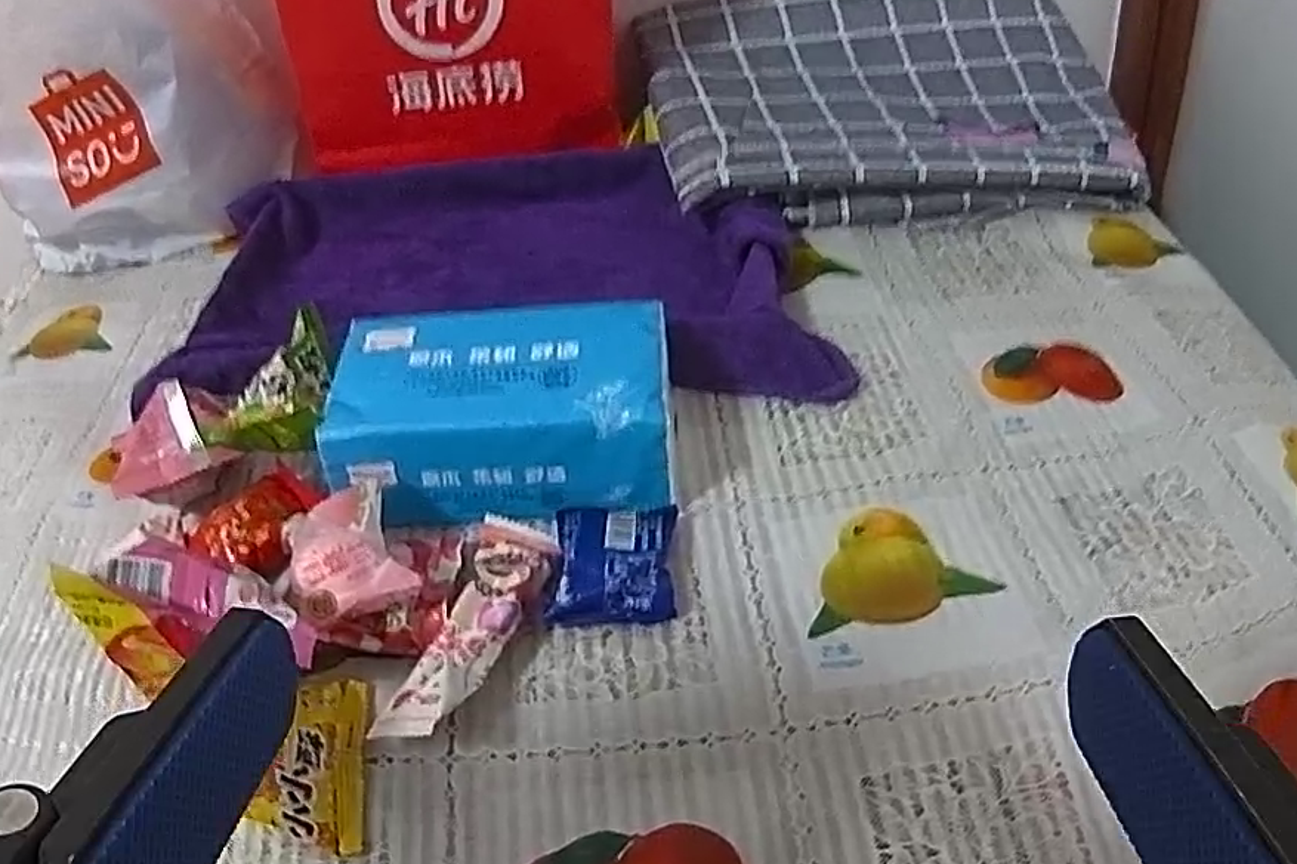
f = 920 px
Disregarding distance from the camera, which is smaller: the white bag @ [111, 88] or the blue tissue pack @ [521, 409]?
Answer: The blue tissue pack
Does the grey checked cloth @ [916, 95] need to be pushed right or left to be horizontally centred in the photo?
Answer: Left
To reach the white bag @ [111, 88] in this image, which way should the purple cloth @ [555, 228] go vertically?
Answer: Up
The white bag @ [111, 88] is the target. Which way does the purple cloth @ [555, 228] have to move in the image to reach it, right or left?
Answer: Left
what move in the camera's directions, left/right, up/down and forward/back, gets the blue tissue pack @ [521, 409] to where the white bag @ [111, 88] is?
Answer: 32.4 cm left; 20.6 cm up; 13.9 cm forward
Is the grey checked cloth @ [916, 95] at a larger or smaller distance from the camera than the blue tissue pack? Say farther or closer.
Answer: Farther
